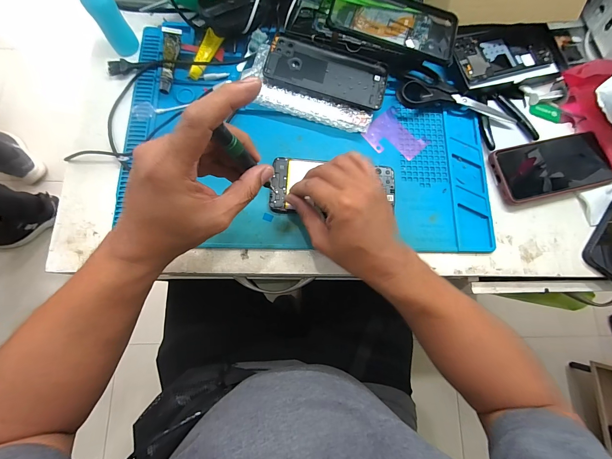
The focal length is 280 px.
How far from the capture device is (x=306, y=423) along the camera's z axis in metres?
0.289

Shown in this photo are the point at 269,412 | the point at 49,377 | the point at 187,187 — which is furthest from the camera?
the point at 269,412

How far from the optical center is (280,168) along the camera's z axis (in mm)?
356

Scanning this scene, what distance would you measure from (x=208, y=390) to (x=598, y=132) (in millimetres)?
673

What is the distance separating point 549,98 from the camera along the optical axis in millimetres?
419

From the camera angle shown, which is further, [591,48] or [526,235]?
[591,48]

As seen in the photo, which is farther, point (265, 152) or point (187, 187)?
point (265, 152)

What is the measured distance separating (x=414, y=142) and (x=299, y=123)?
16.4 cm

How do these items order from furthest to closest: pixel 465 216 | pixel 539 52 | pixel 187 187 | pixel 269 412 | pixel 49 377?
pixel 539 52
pixel 465 216
pixel 269 412
pixel 49 377
pixel 187 187

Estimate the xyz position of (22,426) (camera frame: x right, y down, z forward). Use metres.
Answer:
(-0.251, 0.175, 0.246)

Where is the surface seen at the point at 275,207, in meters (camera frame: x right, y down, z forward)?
(-0.038, -0.028, 0.348)

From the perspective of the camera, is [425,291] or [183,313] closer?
[425,291]

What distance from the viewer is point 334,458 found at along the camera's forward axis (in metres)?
0.265

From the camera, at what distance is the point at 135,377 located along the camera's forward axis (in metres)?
1.003

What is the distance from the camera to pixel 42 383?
0.796ft

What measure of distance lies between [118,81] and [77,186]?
0.157m

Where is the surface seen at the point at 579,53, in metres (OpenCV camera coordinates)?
(0.443, -0.284, 0.448)

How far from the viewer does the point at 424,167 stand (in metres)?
0.383

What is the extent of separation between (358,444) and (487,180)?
365 mm

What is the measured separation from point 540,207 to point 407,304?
256mm

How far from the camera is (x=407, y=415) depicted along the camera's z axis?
45.4cm

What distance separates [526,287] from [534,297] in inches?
15.82

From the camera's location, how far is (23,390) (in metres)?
0.238
